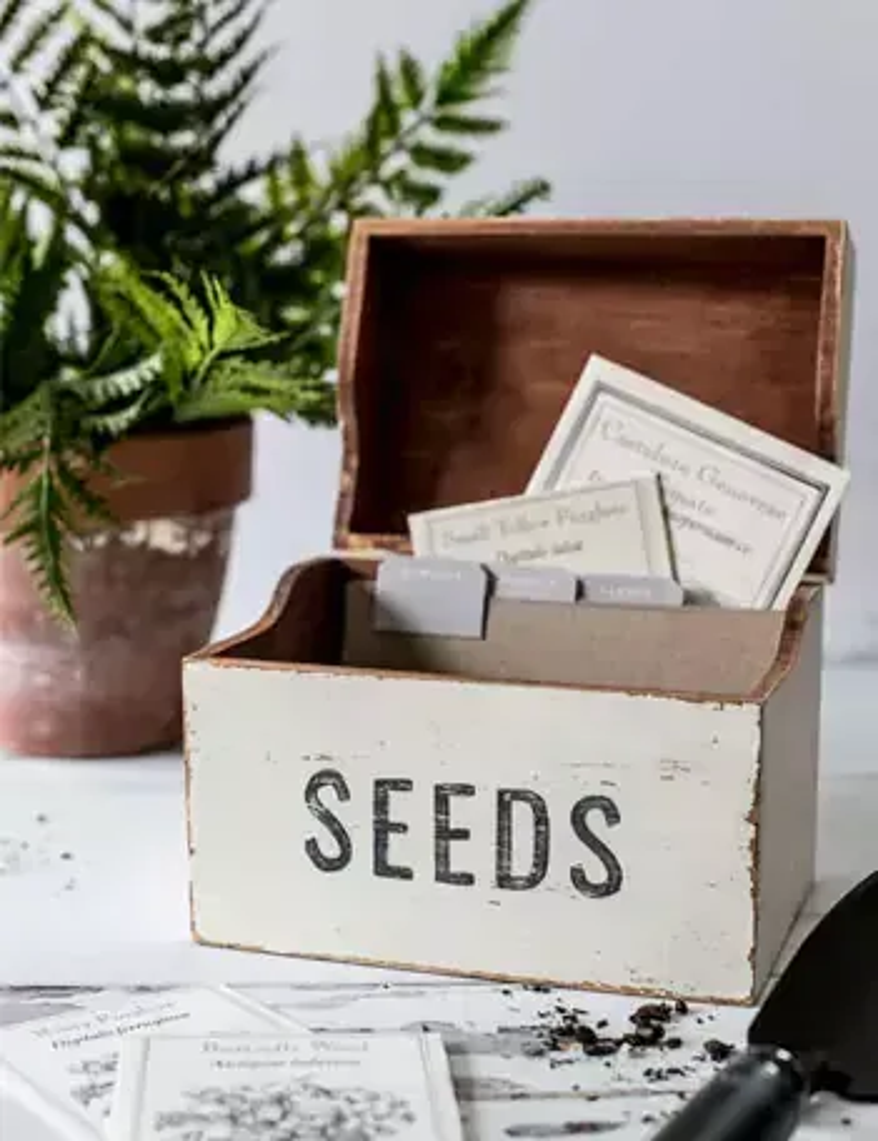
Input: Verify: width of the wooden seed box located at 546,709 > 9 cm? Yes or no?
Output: yes
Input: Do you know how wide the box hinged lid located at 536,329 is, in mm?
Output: 191 mm
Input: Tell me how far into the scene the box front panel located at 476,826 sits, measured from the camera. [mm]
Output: 872 mm
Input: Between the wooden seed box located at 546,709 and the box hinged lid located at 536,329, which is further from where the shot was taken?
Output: the box hinged lid
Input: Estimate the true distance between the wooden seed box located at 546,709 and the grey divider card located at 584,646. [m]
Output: 0.123 m
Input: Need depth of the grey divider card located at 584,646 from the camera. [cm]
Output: 98.0 cm
